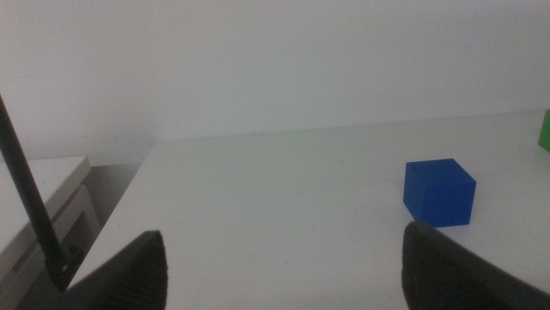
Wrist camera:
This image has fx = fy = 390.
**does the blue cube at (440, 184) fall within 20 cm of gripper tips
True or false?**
false

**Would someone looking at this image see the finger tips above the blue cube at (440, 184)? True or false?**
false

